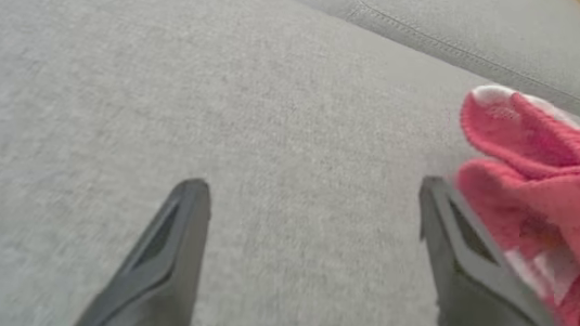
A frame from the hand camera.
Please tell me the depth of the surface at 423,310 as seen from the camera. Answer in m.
0.170
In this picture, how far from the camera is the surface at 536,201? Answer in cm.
19.6
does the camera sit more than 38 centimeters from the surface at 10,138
No.
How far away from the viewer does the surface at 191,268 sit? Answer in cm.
9.0
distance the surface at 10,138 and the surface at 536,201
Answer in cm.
18.1
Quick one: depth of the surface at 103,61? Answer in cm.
20.4
